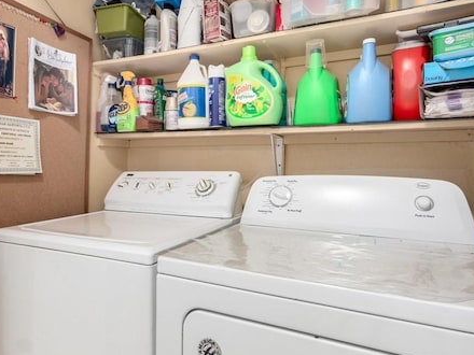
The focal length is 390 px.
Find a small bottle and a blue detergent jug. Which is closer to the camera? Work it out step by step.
Small bottle: pixel (193, 96), depth ≈ 148.4 cm
Blue detergent jug: pixel (368, 88), depth ≈ 122.2 cm
Compare the depths: 122.2 < 148.4
Closer: blue detergent jug
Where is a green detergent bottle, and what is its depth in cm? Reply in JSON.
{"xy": [317, 90], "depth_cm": 130.4}
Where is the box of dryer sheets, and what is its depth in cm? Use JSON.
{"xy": [465, 68], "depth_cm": 106.7}
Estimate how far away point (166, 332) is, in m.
0.92
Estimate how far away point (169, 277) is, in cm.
92.3
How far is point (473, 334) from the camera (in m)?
0.68
